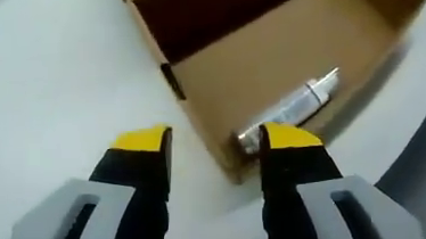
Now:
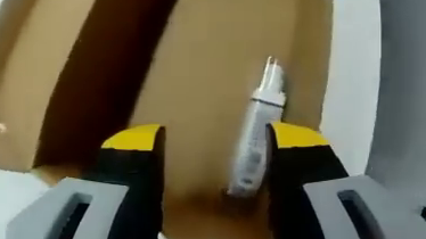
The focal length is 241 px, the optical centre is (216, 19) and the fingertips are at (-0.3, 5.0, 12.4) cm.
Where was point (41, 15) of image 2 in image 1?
out of view
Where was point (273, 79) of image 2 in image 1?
[329, 82]
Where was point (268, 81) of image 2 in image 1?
[325, 81]
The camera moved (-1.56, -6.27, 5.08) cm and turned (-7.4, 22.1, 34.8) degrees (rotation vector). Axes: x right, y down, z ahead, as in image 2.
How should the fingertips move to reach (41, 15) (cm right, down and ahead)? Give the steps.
Same point in image 1: out of view, so can't triangulate
Estimated depth: about 19.9 cm
Right of the camera: about -17.8 cm
Down from the camera: about -0.4 cm
Offset = (right, down, depth) - fingertips = (-17.8, -0.4, 19.9) - (-0.3, 5.0, 12.4) = (-17.5, -5.4, 7.5) cm
Would the fingertips close on that exact spot? no
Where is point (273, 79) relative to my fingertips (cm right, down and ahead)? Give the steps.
Same point in image 1: (329, 82)
Lens distortion: noticeable, but triangulation still works here
Without the rotation = (329, 82) rotated by (7.4, -22.1, -34.8) degrees = (238, 5)
Shift in y = 5 - 79 = -74 px
Pixels from centre = 5 - 19 = -14 px
Depth = (focal length * move down - pixels from centre * move ahead) / shift = (241 * (-6.27) - (-14) * 5.08) / (-74) = (-1511.07 - (-71.12)) / (-74) = -1439.95 / (-74) = 19.5 cm
Right of the camera: about 4.9 cm
Down from the camera: about 5.0 cm
Offset = (right, down, depth) - fingertips = (4.9, 5.0, 19.5) - (-0.3, 5.0, 12.4) = (5.2, 0.0, 7.1) cm
Would the fingertips close on that exact spot? no
